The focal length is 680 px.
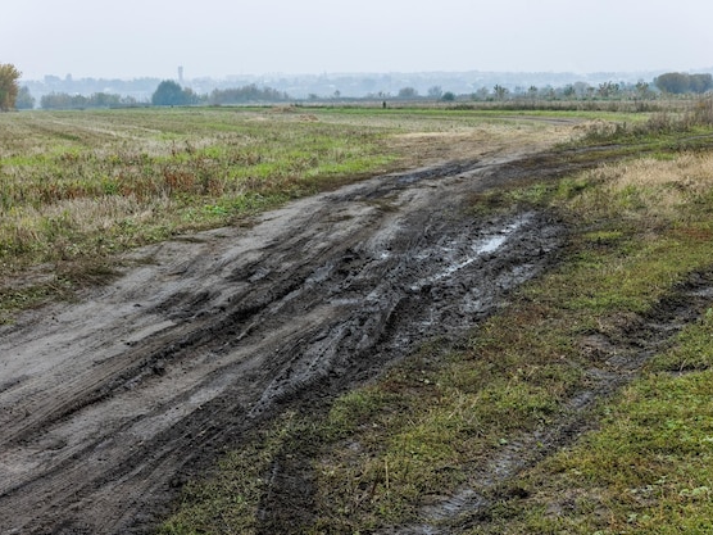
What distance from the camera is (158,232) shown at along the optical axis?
12.5 metres

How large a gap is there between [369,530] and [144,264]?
7354mm

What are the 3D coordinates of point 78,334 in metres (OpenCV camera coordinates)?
(-3.16, 0.76, 7.78)

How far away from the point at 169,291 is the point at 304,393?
12.4ft

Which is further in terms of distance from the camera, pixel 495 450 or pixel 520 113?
pixel 520 113

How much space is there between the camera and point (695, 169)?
16671 mm

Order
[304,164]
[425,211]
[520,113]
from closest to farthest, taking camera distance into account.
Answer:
[425,211] < [304,164] < [520,113]

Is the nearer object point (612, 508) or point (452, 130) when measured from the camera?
point (612, 508)

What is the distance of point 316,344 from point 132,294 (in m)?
3.18

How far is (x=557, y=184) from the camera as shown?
17.4 meters

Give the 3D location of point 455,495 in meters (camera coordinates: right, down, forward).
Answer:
(0.68, 1.57, 4.63)

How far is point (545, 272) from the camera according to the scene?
9822 mm

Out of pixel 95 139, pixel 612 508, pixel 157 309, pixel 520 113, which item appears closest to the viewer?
pixel 612 508

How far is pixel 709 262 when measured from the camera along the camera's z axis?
31.8 ft

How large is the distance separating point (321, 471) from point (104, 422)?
205 centimetres

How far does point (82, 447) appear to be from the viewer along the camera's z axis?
212 inches

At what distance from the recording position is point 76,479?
4.95 metres

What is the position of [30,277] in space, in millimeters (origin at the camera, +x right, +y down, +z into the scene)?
(-4656, 147, 9765)

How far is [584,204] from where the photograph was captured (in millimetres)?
14462

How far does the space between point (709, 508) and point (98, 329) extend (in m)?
6.50

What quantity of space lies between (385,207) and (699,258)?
6.94 meters

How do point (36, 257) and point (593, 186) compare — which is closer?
point (36, 257)

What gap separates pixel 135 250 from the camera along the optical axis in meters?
11.4
